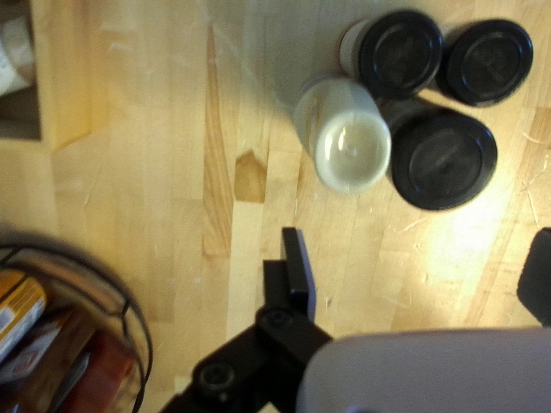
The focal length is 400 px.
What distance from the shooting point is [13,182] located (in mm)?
362

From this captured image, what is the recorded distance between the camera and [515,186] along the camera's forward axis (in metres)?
0.361

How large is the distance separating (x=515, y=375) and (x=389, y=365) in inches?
0.84

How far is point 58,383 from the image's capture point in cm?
31.7

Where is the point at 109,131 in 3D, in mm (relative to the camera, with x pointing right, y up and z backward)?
(-145, 66, -344)

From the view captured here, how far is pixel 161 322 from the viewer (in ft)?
1.382

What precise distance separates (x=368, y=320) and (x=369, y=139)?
0.856 ft

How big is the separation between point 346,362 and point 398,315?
1.195 ft

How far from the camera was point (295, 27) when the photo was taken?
0.314 metres

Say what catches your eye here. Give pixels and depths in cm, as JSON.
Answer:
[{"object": "pale jar", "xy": [346, 141], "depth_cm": 20.9}]

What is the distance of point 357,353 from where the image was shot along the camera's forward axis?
0.077 meters

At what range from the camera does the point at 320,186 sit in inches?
14.27

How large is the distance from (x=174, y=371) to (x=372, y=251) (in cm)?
26.0

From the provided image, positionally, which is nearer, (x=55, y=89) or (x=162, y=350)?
(x=55, y=89)

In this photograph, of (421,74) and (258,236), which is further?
(258,236)

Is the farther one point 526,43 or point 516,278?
point 516,278

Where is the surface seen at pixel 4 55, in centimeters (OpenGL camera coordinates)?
(-18.9, 10.6, -27.0)

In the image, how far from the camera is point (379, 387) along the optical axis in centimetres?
7.1
